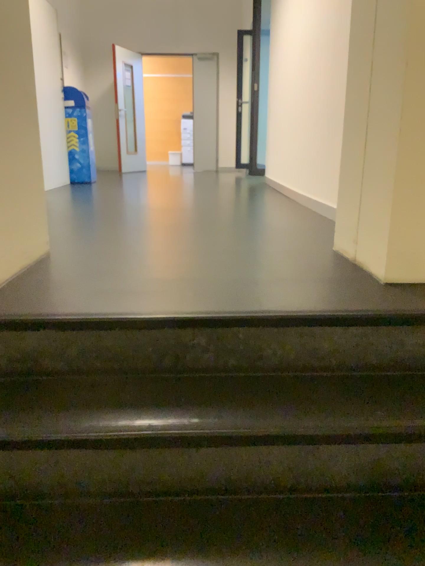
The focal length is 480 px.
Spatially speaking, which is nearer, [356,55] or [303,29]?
[356,55]

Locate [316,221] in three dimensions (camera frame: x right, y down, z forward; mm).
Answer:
(636, -338, 2879)

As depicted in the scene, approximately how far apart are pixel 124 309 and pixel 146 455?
400mm

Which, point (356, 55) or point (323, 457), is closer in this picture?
point (323, 457)

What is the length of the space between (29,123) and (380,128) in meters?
1.18

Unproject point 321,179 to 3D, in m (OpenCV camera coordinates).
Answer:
(0.72, -0.64, 3.13)

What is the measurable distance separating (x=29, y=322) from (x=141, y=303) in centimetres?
30

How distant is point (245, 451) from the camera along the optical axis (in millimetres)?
1049

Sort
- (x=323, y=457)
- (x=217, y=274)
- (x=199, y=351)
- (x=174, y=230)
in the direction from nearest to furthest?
1. (x=323, y=457)
2. (x=199, y=351)
3. (x=217, y=274)
4. (x=174, y=230)

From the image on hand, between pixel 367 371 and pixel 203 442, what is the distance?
20.3 inches

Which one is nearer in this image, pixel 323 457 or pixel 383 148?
pixel 323 457

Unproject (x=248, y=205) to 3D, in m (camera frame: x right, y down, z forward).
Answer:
(0.27, -0.53, 3.51)

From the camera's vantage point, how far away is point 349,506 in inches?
41.1

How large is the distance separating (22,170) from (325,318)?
3.72 feet

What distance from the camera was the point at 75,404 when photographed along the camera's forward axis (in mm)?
1139

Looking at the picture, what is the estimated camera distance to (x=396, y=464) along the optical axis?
42.2 inches

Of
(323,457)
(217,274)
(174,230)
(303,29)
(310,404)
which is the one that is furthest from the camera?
(303,29)

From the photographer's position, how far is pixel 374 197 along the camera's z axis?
1632 millimetres

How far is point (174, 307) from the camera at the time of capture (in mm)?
1300

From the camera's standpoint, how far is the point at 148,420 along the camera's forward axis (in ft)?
3.53

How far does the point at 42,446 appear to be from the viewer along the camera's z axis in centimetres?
103

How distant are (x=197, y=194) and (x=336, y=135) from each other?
1582 mm

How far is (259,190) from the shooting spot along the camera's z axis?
461cm
